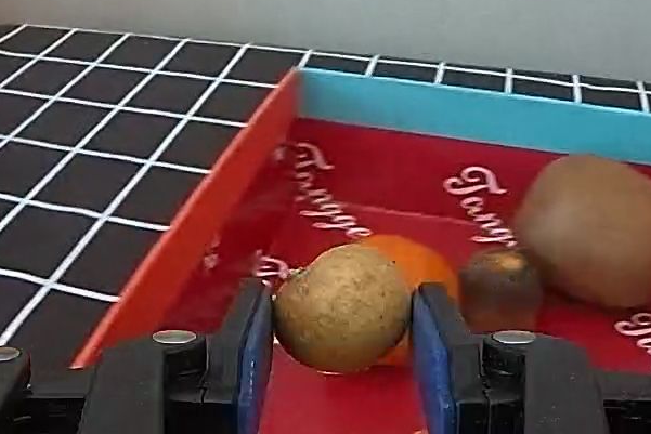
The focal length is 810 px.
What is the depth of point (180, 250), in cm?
21.9
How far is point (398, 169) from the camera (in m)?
0.324
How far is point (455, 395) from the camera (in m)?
0.098
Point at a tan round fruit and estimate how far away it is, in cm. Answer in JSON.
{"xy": [599, 227], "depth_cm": 26.0}
